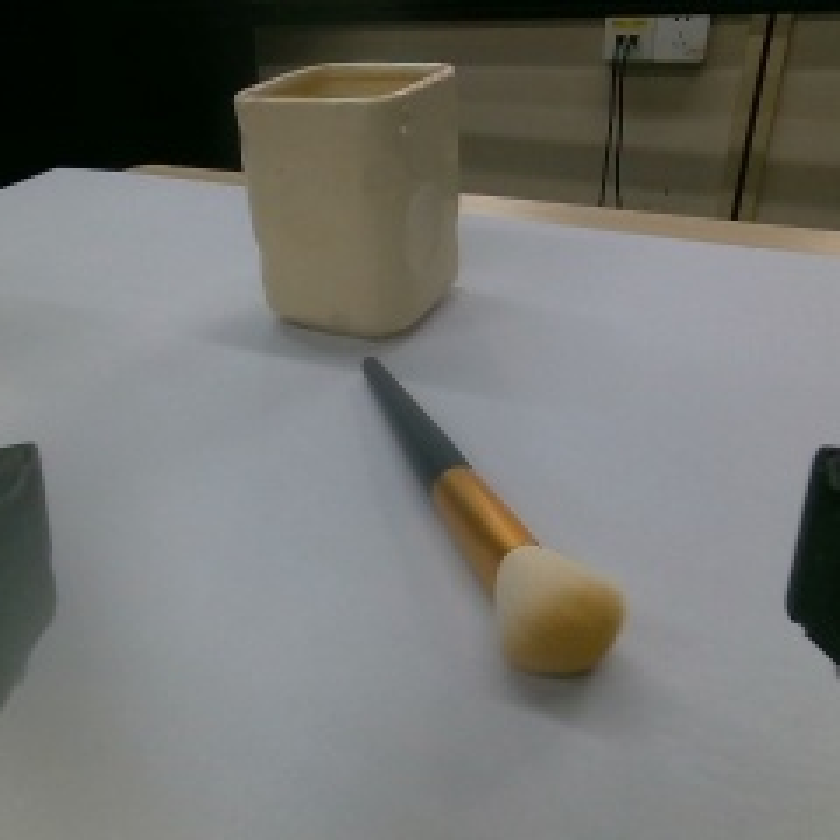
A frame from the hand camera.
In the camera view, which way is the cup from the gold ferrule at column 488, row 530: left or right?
left
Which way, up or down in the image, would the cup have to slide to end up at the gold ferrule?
down
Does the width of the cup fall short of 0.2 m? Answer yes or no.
yes
